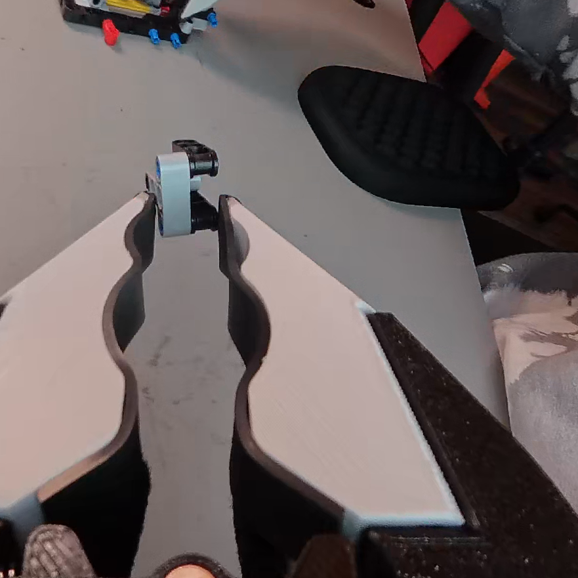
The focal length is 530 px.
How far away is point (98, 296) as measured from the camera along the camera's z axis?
0.302ft

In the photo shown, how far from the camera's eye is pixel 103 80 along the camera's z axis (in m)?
0.288

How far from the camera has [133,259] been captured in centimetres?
10.2

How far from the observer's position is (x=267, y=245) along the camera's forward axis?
114 mm

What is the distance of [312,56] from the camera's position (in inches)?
17.17

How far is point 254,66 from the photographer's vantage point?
0.381 m

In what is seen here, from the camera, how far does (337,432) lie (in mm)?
77

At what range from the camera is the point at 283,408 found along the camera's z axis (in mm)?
79
